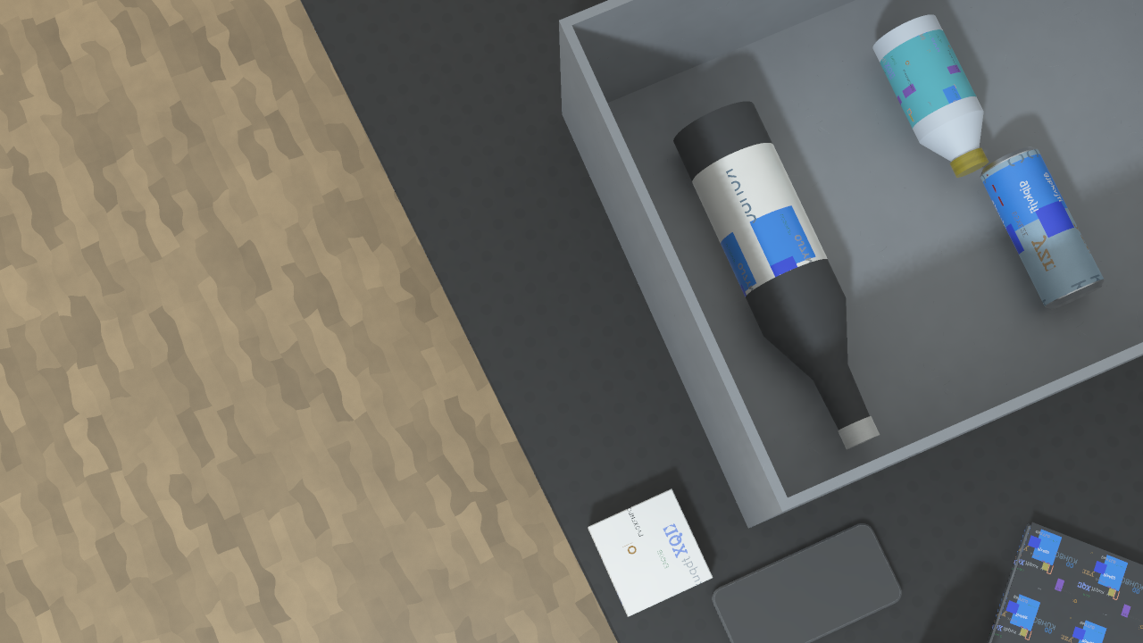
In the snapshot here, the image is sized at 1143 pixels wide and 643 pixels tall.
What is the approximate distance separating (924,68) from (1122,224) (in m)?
0.23

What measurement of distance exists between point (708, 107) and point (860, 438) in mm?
328

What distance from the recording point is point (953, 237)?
4.383 feet

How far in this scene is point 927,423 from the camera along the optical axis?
1.30 metres

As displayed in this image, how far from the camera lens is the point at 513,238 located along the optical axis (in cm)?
134.1

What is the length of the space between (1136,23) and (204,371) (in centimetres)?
124.9

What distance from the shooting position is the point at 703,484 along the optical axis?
1300 mm

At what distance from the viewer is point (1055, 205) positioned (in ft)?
4.23

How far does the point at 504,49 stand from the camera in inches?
54.07

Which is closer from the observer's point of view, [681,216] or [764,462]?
[764,462]

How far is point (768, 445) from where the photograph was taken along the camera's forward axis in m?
1.30

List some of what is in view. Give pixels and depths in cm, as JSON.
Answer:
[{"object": "box", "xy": [649, 552], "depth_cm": 125.9}]

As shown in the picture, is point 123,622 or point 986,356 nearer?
point 986,356

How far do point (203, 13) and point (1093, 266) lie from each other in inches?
52.70

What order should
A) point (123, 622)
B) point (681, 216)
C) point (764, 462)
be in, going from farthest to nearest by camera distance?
point (123, 622) > point (681, 216) > point (764, 462)

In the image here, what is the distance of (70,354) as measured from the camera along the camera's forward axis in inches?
80.60

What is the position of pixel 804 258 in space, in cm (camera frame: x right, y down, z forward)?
(19.2, -5.2, 125.7)

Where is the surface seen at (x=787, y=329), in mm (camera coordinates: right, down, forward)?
(178, 7, 1256)
